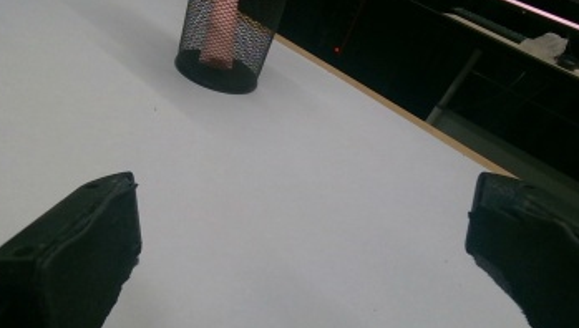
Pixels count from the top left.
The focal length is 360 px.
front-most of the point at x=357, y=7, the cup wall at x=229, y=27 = the cup wall at x=229, y=27
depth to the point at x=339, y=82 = 47.7 centimetres
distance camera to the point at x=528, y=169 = 157.8 centimetres
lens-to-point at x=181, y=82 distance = 31.5 centimetres
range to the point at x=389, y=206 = 27.8 centimetres
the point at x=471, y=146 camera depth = 167.1 centimetres
